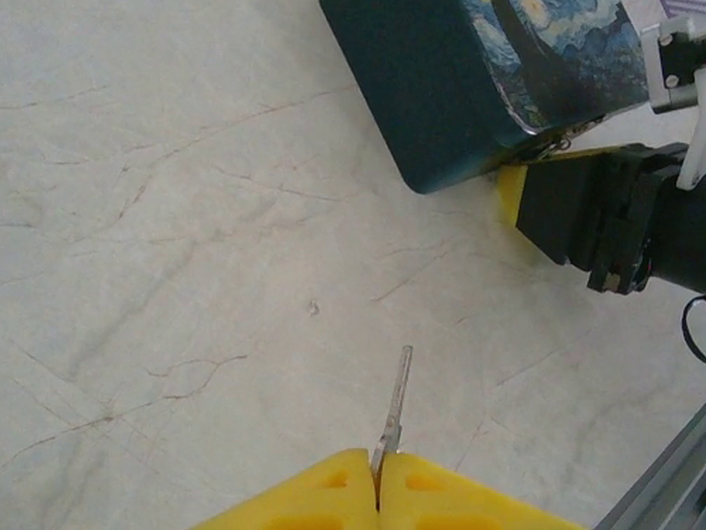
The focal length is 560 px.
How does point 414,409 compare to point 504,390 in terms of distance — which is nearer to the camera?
point 414,409

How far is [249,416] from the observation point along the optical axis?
20.4 cm

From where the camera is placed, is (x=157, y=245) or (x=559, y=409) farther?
(x=559, y=409)

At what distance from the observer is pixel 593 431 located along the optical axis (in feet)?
1.03

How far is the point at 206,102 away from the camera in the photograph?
0.24 metres

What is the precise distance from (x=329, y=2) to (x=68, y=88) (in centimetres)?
13.9

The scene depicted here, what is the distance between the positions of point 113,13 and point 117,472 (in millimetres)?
174

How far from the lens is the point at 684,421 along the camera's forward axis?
0.38 m

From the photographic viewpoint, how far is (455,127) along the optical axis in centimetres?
25.2

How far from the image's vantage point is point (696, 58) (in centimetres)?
23.3

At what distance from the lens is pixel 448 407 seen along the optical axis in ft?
0.85

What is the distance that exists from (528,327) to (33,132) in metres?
0.25

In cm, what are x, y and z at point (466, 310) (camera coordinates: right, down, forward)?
(5.9, 2.3, 28.6)

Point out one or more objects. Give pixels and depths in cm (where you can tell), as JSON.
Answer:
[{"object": "table", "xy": [144, 216], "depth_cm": 20.5}, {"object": "key", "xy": [396, 400]}]

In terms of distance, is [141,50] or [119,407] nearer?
[119,407]

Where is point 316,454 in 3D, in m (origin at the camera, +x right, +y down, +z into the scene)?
(-0.014, 0.073, 0.214)

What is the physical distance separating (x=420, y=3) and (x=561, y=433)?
0.757 ft

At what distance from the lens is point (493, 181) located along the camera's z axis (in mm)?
331
